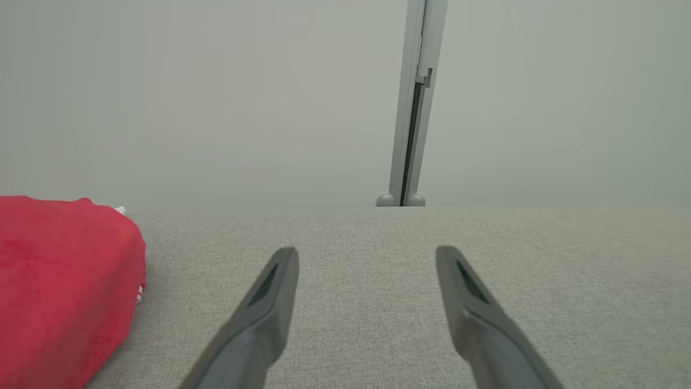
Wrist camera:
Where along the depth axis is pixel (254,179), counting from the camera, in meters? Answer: I'd say 0.724 m.
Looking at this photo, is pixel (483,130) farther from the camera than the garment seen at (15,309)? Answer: Yes
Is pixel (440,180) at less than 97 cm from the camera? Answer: Yes
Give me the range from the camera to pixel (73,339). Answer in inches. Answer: 6.8 in from the camera.
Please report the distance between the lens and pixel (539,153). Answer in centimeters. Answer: Depth: 75.4 cm.
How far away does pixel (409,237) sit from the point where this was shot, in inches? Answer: Maybe 14.0 in.
